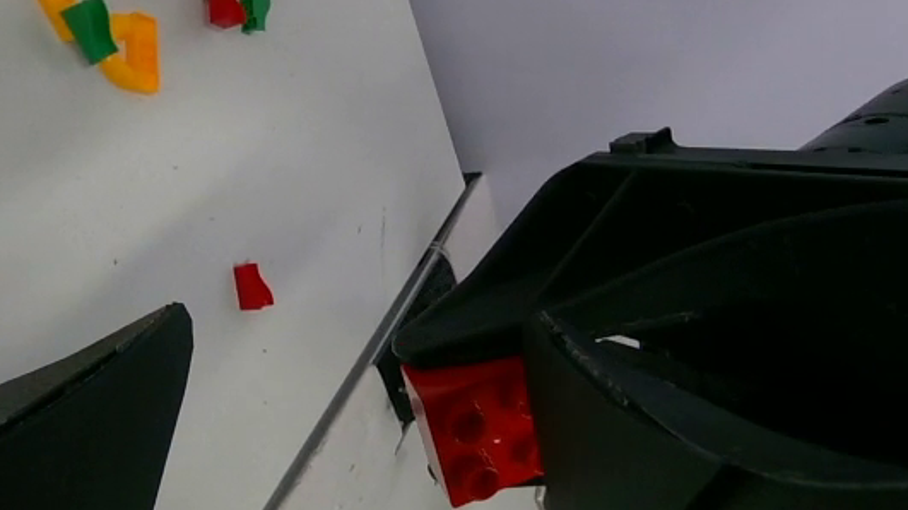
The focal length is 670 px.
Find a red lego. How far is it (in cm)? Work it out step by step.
Location: (472, 411)
Opposite edges: (463, 366), (486, 496)
Span in pixels = sqrt((486 - 463)^2 + (496 - 366)^2) = 132 px
Physical span: about 3.1 cm
Distance = focal length * physical span / span in pixels = 670 * 3.1 / 132 = 15.7 cm
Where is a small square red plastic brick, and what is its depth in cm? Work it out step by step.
Location: (252, 288)
Opposite edges: (248, 265), (257, 308)
Span in pixels = sqrt((257 - 248)^2 + (308 - 265)^2) = 44 px
Physical span: about 3.2 cm
Distance = focal length * physical span / span in pixels = 670 * 3.2 / 44 = 48.7 cm
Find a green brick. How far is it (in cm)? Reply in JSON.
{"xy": [88, 17], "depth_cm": 35.5}
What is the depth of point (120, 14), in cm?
40.1
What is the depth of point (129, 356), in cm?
11.5
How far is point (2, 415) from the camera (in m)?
0.09
